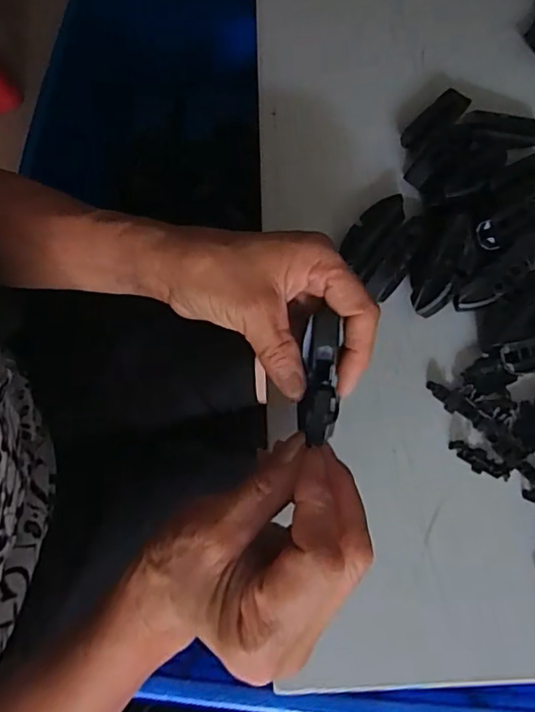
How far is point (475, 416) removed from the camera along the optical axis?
0.35 m

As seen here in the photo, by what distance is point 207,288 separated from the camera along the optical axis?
0.27 meters

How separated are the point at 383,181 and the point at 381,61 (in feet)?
0.39

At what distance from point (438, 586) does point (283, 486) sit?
0.419 feet

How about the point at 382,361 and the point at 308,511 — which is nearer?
the point at 308,511

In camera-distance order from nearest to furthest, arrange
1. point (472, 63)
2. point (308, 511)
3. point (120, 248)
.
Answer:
1. point (308, 511)
2. point (120, 248)
3. point (472, 63)

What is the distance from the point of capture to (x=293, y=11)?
0.43 m

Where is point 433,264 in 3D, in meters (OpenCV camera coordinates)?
(0.111, -0.065, 0.350)

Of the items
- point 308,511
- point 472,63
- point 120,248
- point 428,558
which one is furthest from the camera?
point 472,63

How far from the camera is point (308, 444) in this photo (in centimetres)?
27.4

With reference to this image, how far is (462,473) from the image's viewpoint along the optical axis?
348mm

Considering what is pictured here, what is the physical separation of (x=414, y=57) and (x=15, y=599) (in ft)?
1.53

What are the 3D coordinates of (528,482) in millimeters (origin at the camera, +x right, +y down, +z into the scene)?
(153, 64, 343)

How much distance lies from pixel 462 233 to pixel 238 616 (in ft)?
0.79

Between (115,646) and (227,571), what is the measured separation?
0.258 feet

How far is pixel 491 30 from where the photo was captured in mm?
413

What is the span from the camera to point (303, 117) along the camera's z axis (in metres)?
0.41

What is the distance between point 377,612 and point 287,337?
0.16 metres

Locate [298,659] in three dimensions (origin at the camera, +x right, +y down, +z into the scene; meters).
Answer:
(0.014, 0.111, 0.260)

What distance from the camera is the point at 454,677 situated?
1.094 feet

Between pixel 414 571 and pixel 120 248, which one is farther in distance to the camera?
pixel 414 571

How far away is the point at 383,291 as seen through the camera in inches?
14.32

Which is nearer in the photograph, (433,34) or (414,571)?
(414,571)
